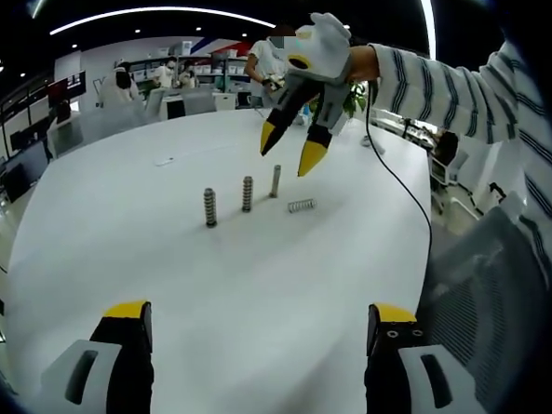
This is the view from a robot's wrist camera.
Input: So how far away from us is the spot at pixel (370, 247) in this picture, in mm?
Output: 275 mm.
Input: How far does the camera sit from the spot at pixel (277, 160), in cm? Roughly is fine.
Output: 50 cm.
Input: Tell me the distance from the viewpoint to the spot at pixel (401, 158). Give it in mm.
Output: 796 mm.
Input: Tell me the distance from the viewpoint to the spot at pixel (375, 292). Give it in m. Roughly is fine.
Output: 0.21 m.
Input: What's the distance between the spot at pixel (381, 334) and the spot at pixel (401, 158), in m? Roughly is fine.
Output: 0.97 m.
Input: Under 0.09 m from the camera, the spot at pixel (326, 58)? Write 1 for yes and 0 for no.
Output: 0
